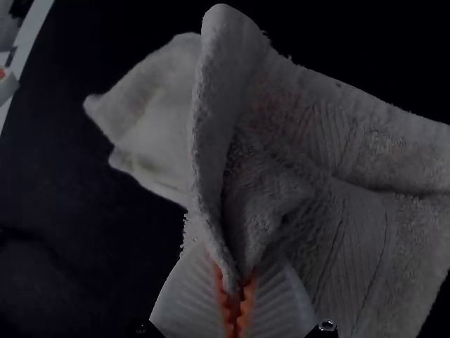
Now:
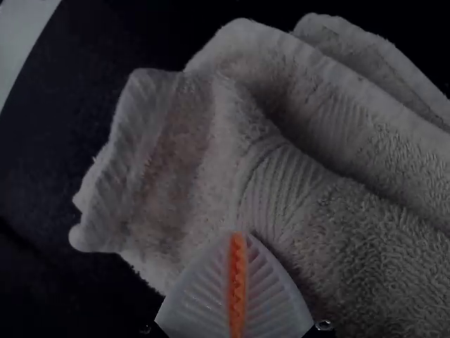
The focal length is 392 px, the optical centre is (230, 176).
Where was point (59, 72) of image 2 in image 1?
[40, 114]
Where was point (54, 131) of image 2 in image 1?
[45, 151]
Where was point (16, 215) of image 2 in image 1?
[25, 219]
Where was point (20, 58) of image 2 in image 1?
[3, 115]
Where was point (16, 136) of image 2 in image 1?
[14, 168]
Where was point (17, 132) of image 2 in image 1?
[14, 165]
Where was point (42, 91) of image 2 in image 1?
[30, 130]
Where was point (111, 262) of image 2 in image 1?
[97, 207]
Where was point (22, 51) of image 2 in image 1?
[4, 109]
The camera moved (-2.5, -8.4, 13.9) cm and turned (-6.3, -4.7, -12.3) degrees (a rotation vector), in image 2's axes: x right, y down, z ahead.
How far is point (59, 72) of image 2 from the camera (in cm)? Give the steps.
Same point in image 1: (40, 114)
Lens distortion: too large to triangulate
Depth ≈ 33.0 cm
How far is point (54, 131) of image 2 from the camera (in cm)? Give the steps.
Same point in image 1: (45, 151)
Lens distortion: too large to triangulate
Depth ≈ 30.1 cm
